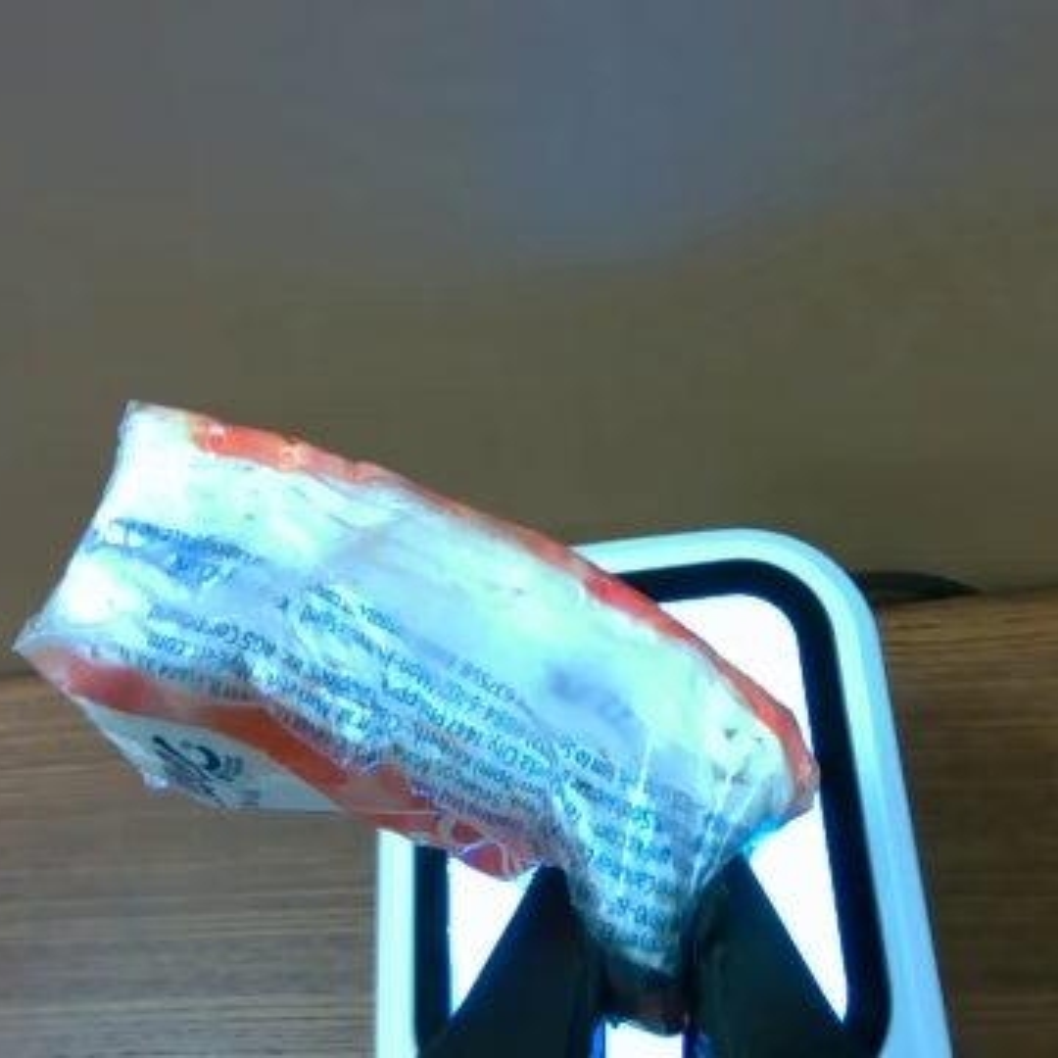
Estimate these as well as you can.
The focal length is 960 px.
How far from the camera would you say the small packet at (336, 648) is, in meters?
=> about 0.083 m
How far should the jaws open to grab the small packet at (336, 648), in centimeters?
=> about 3.1 cm
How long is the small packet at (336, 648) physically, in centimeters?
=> about 6.8 cm
